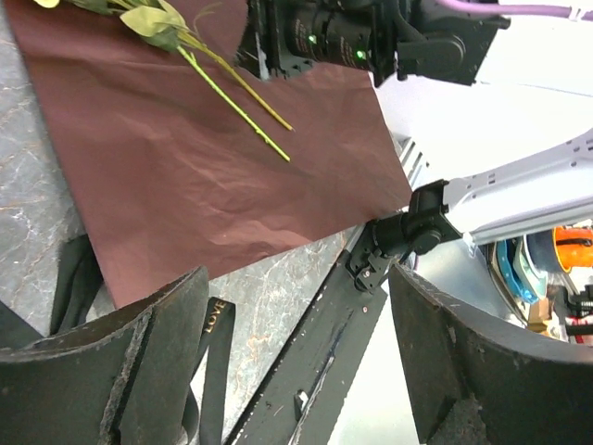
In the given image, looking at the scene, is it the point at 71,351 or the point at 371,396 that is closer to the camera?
the point at 71,351

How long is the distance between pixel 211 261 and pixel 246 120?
20.8cm

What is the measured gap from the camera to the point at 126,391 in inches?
3.14

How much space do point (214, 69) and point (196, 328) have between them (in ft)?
1.425

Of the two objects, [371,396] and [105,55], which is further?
[371,396]

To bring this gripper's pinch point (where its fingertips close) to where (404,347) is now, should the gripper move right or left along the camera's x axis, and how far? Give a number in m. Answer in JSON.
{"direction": "right", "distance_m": 0.037}

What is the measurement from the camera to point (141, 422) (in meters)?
0.087

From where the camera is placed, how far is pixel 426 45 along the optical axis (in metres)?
0.301

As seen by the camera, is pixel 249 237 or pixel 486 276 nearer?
pixel 249 237

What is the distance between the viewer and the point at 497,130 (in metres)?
0.729

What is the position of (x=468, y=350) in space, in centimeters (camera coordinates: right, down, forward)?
(3.5, 2.7, 7.6)

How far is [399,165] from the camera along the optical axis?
724 mm

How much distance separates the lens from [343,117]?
0.650 m

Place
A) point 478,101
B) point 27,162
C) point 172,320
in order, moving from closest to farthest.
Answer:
point 172,320
point 27,162
point 478,101

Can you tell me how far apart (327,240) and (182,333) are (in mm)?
436

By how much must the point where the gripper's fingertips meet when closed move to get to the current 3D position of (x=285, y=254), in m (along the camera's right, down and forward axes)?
(-0.019, 0.021, 0.334)

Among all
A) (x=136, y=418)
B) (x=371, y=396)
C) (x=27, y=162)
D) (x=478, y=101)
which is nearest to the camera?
(x=136, y=418)

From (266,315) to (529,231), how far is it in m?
0.630

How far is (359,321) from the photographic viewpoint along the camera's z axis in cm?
53.6

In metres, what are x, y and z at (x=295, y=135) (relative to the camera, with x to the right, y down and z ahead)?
(-0.010, -0.136, 0.556)

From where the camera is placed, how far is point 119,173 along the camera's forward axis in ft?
1.162

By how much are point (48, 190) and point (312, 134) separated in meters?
0.378

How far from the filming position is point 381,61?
0.338 meters

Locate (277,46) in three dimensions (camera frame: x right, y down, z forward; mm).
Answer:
(-26, -187, 380)

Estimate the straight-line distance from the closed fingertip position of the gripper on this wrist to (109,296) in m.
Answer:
0.232

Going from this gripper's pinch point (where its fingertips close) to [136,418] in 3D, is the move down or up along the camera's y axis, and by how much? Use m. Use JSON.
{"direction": "down", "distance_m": 0.027}

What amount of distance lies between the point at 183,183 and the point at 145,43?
0.176 meters
